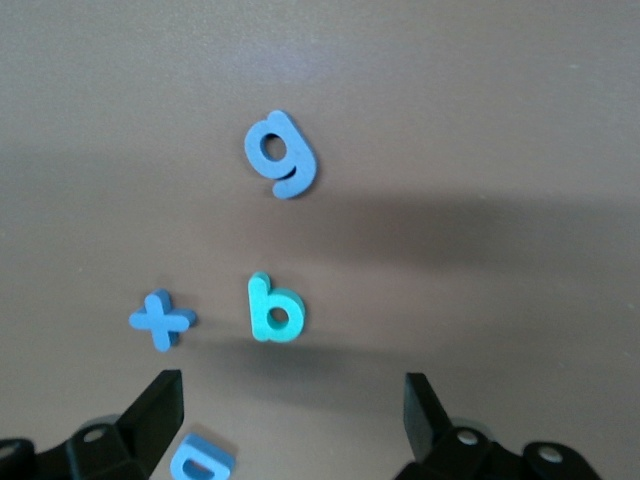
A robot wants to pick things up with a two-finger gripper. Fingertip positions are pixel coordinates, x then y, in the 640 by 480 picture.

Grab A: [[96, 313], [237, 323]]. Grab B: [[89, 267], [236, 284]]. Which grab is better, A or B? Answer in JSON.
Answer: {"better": "A", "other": "slips"}

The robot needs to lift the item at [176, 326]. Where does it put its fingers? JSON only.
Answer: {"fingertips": [[128, 285], [200, 348]]}

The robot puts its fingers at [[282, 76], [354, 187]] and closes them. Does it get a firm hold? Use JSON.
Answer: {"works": false, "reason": "slips"}

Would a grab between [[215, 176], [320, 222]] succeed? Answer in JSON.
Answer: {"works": false, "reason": "slips"}

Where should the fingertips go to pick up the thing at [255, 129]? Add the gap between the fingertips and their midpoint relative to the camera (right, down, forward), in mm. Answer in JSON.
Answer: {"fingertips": [[242, 187], [328, 122]], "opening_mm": 46, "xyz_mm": [-16, -36, 164]}

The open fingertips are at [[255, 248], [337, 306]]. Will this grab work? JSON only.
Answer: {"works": false, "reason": "slips"}

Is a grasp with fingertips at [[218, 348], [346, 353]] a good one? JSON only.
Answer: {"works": false, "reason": "misses"}

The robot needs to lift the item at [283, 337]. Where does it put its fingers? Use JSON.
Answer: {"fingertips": [[230, 303], [328, 306]]}

